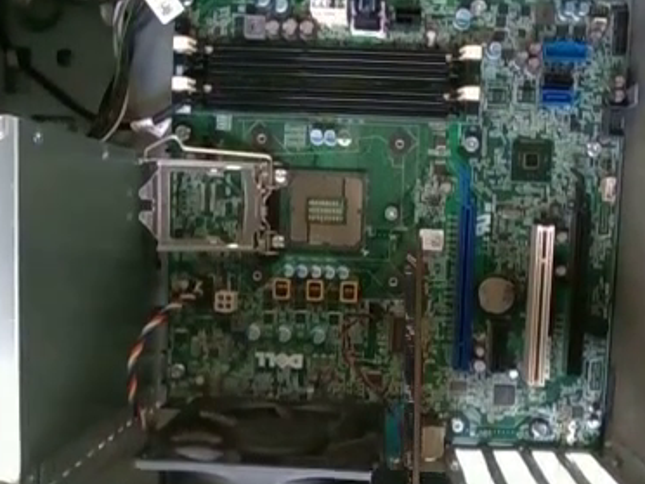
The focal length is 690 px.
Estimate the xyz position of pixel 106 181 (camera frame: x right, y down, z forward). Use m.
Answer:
(-0.098, -0.027, 0.319)

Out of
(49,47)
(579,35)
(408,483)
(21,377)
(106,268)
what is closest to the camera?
(408,483)

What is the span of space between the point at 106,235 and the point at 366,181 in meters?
0.136

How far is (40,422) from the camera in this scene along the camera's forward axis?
10.17 inches

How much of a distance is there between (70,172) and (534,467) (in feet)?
0.854

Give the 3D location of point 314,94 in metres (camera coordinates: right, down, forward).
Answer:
(-0.004, -0.078, 0.370)

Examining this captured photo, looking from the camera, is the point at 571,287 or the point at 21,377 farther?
the point at 571,287

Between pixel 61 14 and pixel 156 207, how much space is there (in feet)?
0.419

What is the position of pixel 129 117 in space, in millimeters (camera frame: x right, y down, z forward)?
(-106, -68, 388)

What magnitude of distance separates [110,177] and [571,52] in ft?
0.792

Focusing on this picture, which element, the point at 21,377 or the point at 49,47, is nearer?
the point at 21,377

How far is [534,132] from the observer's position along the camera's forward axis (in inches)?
14.37

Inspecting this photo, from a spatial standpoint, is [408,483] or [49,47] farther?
[49,47]

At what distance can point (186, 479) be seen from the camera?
245 millimetres

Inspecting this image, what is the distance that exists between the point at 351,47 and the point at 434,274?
0.129 m

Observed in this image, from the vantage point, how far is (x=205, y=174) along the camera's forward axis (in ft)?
1.204

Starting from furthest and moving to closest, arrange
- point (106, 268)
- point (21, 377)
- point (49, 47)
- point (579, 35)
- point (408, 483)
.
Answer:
point (49, 47) → point (579, 35) → point (106, 268) → point (21, 377) → point (408, 483)

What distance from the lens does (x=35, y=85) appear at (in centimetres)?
39.6

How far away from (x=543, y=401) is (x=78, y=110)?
11.95 inches

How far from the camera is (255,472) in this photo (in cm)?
23.8

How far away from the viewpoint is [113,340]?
0.326 meters

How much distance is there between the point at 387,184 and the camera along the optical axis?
0.373 m

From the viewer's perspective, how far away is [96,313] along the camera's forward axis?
30.8 cm
